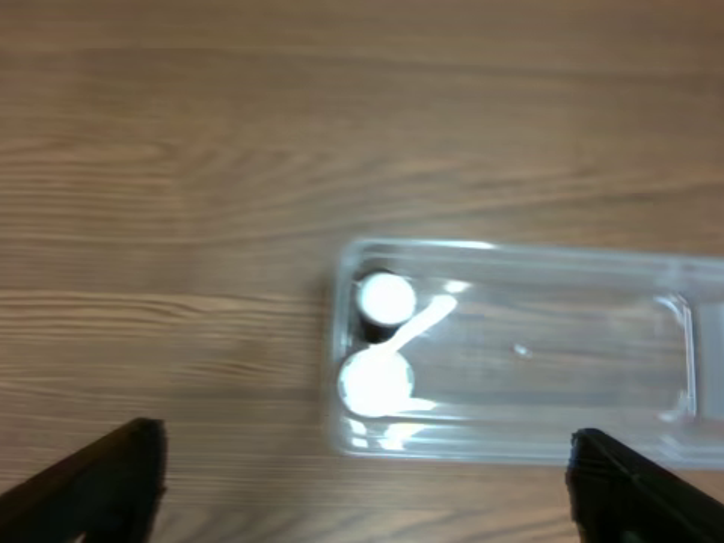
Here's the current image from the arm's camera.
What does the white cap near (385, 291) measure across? Roughly 3.3 cm.
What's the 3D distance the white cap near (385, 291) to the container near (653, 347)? Roughly 27.3 cm.
